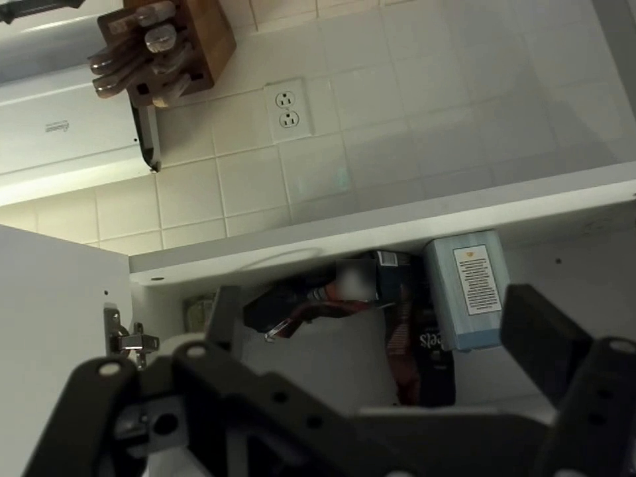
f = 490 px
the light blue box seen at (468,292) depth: 58.9 cm
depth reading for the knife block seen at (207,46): 64.0 cm
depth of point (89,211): 81.5 cm
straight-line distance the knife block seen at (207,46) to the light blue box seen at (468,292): 45.8 cm
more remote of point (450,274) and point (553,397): point (450,274)
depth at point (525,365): 15.0 cm
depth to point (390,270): 60.4 cm
